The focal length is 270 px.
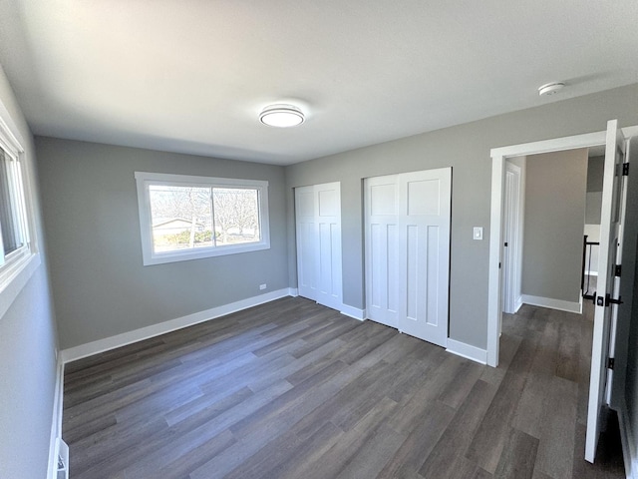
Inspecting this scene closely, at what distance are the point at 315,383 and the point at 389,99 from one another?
2.54 metres

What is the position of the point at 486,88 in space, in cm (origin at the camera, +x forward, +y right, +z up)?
(194, 123, 110)

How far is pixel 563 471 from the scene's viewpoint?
5.20ft

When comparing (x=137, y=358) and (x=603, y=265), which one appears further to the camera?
(x=137, y=358)

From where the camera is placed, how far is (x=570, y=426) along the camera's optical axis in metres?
1.90

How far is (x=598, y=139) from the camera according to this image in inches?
79.7

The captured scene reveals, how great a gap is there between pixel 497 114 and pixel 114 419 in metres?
4.19

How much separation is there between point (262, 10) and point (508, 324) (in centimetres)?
425

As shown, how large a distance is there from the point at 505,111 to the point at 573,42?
1044 millimetres

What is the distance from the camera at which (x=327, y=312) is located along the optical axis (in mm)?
4203

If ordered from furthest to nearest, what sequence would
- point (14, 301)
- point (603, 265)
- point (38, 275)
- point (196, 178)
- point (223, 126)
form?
point (196, 178) → point (223, 126) → point (38, 275) → point (603, 265) → point (14, 301)

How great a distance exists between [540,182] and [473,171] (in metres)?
2.20

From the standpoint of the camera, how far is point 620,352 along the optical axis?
82.3 inches

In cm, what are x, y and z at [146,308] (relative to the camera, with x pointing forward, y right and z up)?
(347, -226, -90)

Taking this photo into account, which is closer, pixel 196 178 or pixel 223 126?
pixel 223 126

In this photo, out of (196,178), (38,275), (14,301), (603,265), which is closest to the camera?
(14,301)

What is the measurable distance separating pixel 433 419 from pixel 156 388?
2.41 m

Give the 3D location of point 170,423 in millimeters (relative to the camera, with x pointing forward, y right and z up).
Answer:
(2045, -1139, -1415)

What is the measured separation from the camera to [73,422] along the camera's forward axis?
206 cm

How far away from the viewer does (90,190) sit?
10.0 feet

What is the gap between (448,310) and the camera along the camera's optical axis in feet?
9.88

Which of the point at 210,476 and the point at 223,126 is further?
the point at 223,126

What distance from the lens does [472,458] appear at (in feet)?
5.56
